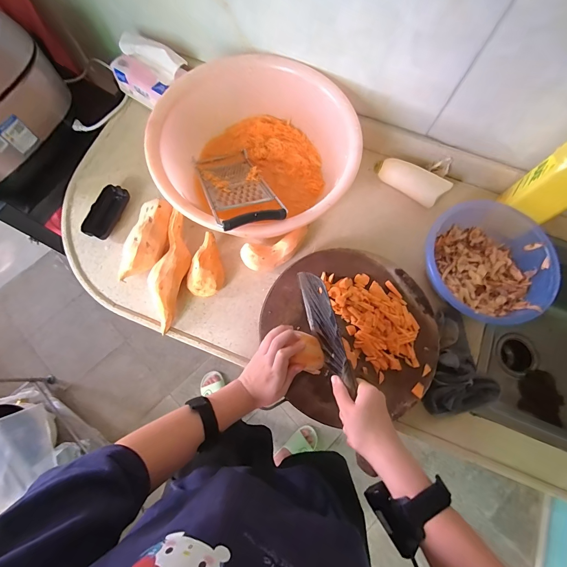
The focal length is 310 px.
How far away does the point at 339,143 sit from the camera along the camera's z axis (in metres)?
0.57

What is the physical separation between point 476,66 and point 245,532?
680 mm

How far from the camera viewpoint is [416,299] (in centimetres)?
54.7

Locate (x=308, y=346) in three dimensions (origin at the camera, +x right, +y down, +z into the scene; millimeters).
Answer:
(38, 95, 463)

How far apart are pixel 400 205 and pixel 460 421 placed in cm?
42.5

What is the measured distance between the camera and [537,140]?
1.831ft

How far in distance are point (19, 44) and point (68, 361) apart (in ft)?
4.05

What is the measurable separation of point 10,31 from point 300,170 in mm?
535

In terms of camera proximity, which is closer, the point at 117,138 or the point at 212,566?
the point at 212,566

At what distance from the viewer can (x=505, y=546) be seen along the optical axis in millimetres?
1202

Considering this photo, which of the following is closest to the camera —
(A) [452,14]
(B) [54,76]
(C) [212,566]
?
(C) [212,566]

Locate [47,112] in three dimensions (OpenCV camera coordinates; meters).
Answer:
(-0.480, -0.348, 0.627)

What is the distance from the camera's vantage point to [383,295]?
534 mm

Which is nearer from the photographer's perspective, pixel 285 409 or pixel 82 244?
pixel 82 244

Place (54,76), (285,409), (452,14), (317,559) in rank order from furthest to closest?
(285,409)
(54,76)
(452,14)
(317,559)

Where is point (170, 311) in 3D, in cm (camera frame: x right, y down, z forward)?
(-19.7, 4.9, 53.8)

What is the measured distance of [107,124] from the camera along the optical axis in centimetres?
66.8

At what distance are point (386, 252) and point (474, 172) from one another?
252mm

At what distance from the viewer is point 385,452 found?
0.35 meters

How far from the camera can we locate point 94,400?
1.32 m

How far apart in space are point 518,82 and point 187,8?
59.8cm

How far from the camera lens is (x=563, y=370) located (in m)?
0.80

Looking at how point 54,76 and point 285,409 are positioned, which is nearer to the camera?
point 54,76
